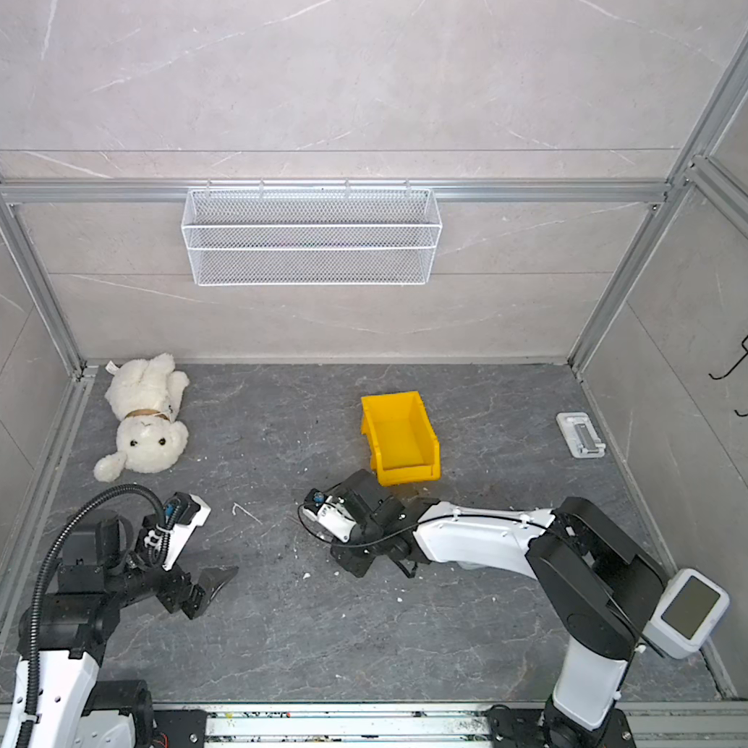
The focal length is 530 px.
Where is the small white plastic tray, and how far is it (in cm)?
(576, 428), 109.7 cm
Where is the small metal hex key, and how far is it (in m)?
(247, 512), 0.988 m
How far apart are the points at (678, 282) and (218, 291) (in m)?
0.878
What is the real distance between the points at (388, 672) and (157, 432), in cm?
57.8
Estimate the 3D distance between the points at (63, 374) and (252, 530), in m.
0.628
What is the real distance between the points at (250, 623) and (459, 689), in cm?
33.6
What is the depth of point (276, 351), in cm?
125.4
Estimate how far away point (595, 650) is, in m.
0.507
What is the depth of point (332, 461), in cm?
106.2
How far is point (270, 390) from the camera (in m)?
1.185
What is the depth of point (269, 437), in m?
1.100
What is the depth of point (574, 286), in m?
1.115
